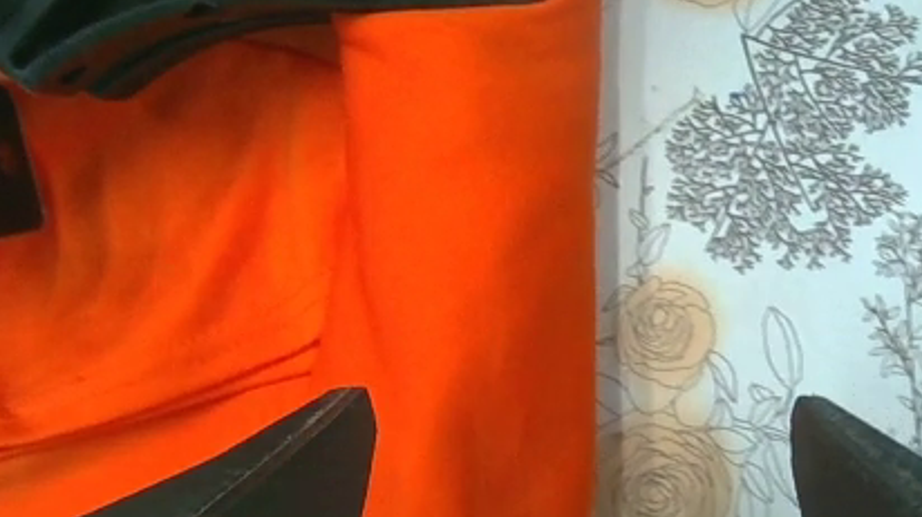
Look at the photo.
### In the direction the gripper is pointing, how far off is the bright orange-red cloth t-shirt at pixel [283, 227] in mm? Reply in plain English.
Along the tool axis, the bright orange-red cloth t-shirt at pixel [283, 227] sits beyond the tool tip by 85 millimeters.

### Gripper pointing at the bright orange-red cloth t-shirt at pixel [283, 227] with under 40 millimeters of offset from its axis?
No

